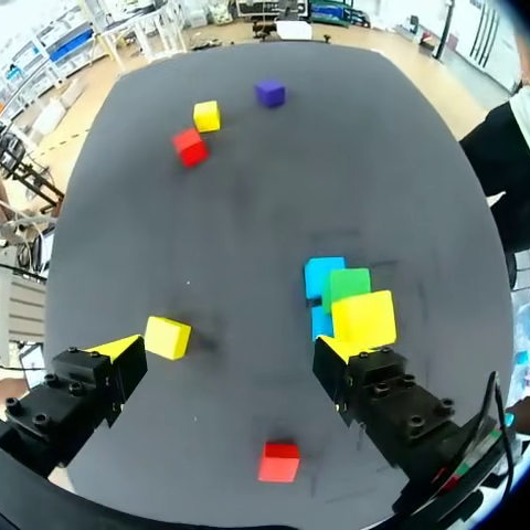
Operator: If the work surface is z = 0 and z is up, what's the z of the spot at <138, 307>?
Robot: 0 mm
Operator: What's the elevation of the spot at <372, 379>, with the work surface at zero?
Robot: 140 mm
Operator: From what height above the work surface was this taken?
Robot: 212 mm
